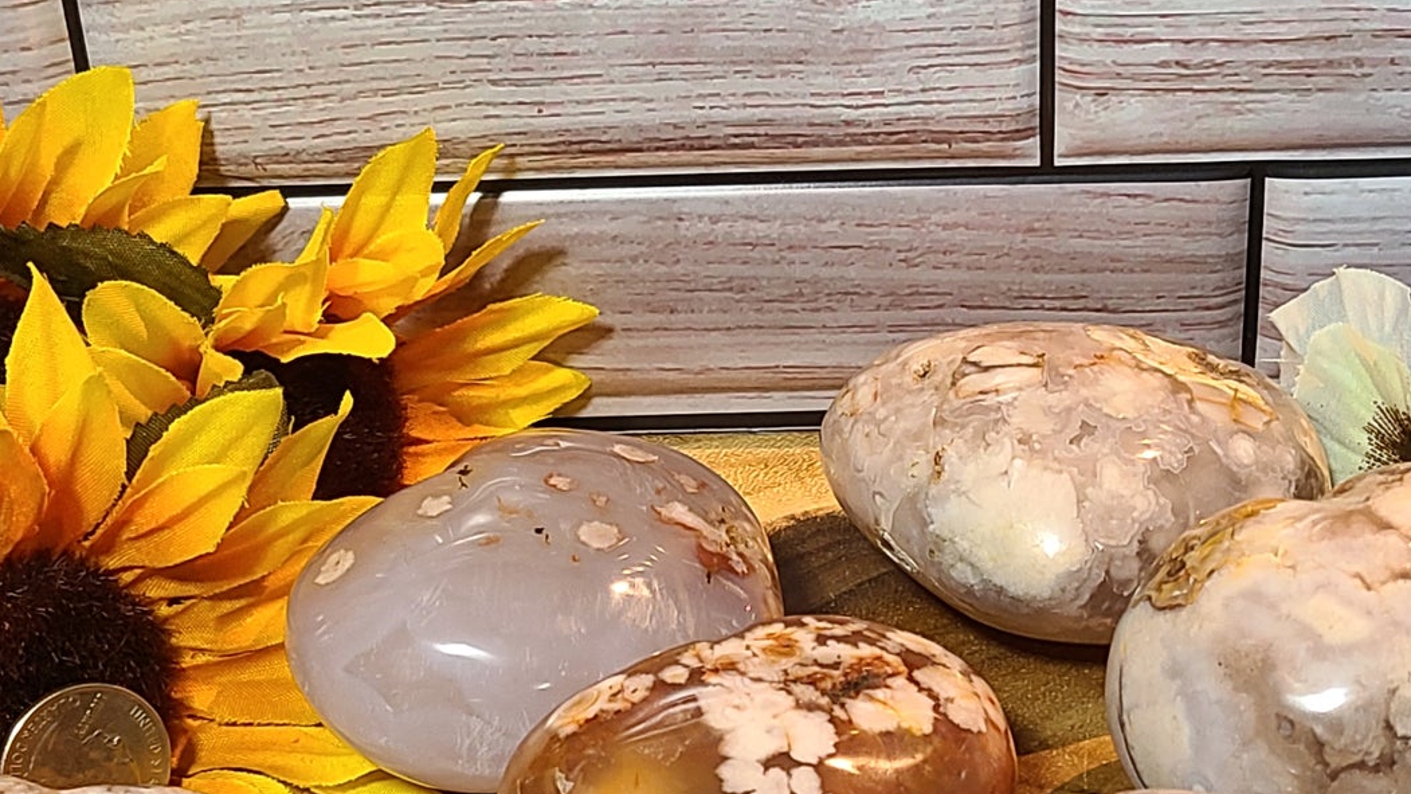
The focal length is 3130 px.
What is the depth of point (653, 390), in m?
0.542
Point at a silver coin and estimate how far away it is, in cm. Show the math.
Position in the image: (89, 739)
Edge pixels: (7, 742), (167, 736)
Span in pixels = sqrt((167 - 7)^2 + (742 - 736)^2) = 160 px
True span ≈ 2.3 cm
Depth = focal length * true span / span in pixels = 3130 * 2.3 / 160 = 45.0 cm
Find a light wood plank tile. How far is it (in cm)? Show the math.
Position in the image: (847, 274)
Edge pixels: (266, 250), (1243, 258)
Span in pixels = sqrt((1243 - 266)^2 + (258 - 250)^2) = 977 px
True span ≈ 16.4 cm
Depth = focal length * true span / span in pixels = 3130 * 16.4 / 977 = 52.5 cm
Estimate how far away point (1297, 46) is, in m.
0.499
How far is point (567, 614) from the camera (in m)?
0.440
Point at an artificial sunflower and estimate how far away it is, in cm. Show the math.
Position in the image: (367, 332)
Edge pixels: (91, 340), (595, 313)
Span in pixels = sqrt((595 - 91)^2 + (340 - 313)^2) = 505 px
True span ≈ 8.1 cm
Depth = focal length * true span / span in pixels = 3130 * 8.1 / 505 = 50.2 cm
